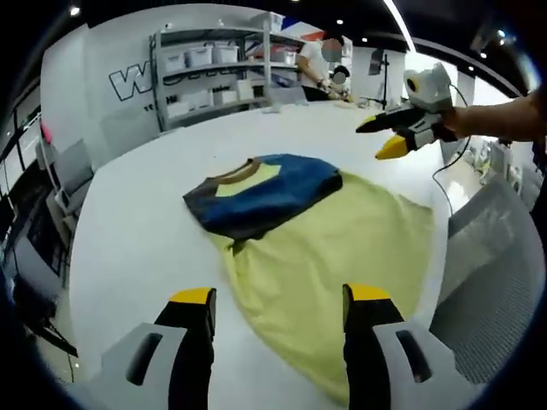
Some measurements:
**Question:** Answer this for the image: the smooth white table at (145, 213) closer to the camera than pixel (167, 132)? Answer in JSON.
**Answer:** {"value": true}

**Question:** what is distance of pixel (278, 284) to the camera
(Unit: inches) Answer in JSON.
**Answer:** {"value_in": 7.8}

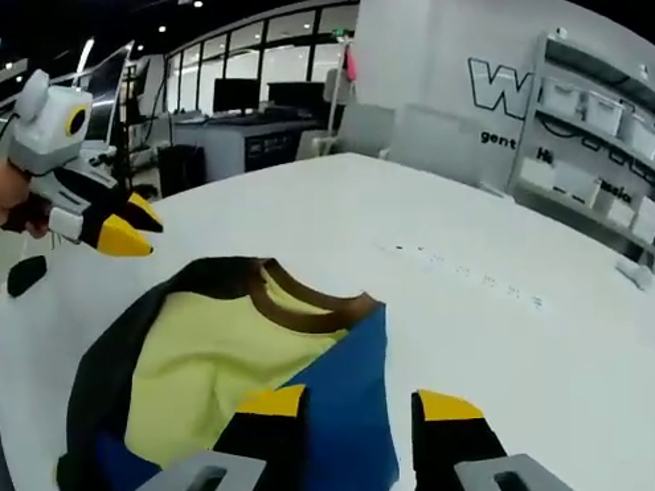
**Question:** Answer this for the image: the white wall bearing dark lettering at (510, 84) closer to the camera than pixel (181, 106)? Answer in JSON.
**Answer:** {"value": true}

**Question:** what is distance of pixel (131, 213) to the camera
(Unit: inches) Answer in JSON.
**Answer:** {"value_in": 8.3}

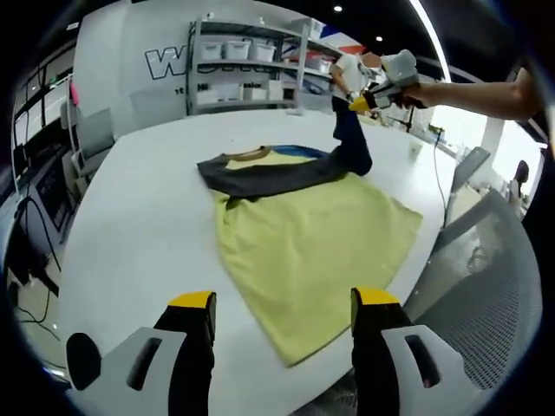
**Question:** Answer this for the image: pixel (201, 138) closer to the camera than the yellow T-shirt at (303, 243)? Answer in JSON.
**Answer:** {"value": false}

**Question:** what is distance of the white table at (140, 226) to the camera
(Unit: inches) Answer in JSON.
**Answer:** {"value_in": 9.1}

